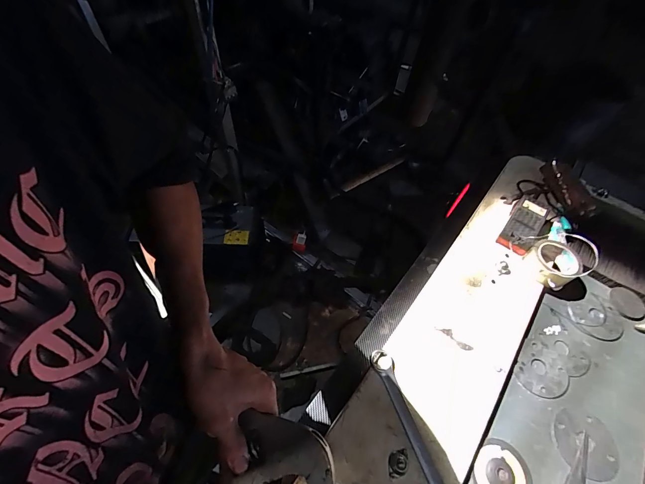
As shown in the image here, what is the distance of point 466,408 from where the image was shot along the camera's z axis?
1.885 feet

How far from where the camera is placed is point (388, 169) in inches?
77.55

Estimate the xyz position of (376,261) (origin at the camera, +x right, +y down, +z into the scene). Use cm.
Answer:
(27.6, 9.8, 164.0)

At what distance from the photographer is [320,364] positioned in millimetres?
1363

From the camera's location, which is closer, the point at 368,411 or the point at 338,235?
the point at 368,411

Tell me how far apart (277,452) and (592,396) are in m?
0.625

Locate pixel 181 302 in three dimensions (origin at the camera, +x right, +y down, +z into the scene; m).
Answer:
(-0.145, 0.062, 0.331)

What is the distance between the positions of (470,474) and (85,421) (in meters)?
0.557

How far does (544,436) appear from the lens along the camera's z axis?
563 mm

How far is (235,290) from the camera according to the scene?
58.52 inches

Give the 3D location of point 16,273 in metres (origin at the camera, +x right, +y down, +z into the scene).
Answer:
(-0.175, 0.018, 0.183)

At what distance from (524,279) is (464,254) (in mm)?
136

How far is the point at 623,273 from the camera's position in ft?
2.486

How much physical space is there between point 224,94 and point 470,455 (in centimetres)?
121.8

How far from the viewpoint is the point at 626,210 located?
843 millimetres

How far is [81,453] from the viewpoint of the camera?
25.0cm

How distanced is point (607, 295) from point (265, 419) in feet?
2.641

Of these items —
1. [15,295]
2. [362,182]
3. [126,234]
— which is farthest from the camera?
[362,182]

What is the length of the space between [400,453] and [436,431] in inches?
2.97

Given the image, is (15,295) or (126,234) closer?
(15,295)

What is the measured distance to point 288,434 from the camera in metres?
0.332

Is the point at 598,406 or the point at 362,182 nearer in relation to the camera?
the point at 598,406

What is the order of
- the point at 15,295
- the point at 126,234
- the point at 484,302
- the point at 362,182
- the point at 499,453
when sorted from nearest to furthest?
the point at 15,295
the point at 126,234
the point at 499,453
the point at 484,302
the point at 362,182
